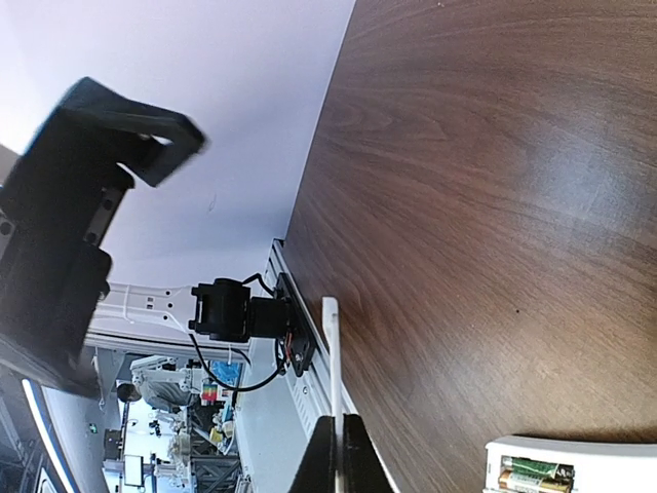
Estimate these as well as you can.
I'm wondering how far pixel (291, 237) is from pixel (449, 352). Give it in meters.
Best guess: 0.417 meters.
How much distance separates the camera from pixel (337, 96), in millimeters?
Roughly 508 millimeters.
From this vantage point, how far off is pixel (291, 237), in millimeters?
The camera is 607 millimeters from pixel (291, 237).
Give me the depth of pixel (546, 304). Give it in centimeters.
Looks like 16.7 centimeters.
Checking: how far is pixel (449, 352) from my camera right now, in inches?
Estimated at 9.1 inches.
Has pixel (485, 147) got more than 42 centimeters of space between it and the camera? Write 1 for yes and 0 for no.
0
